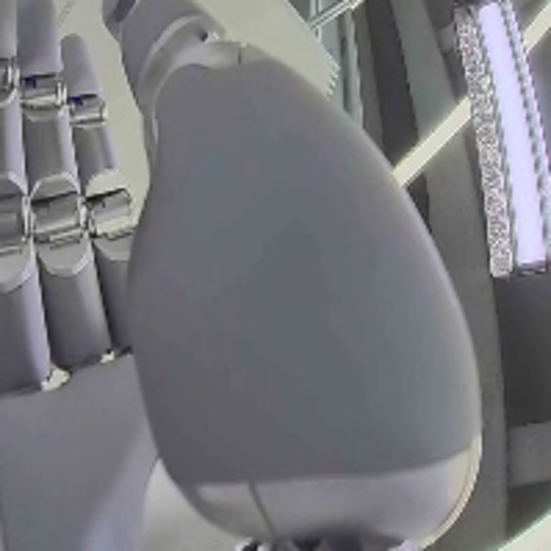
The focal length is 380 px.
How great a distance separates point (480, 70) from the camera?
570 millimetres

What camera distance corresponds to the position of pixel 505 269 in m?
0.54

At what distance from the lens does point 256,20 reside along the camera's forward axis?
47.03 inches

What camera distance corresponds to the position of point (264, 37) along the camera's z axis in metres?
1.21

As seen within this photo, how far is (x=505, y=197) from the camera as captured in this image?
0.55 metres

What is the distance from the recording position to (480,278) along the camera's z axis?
2.09 m
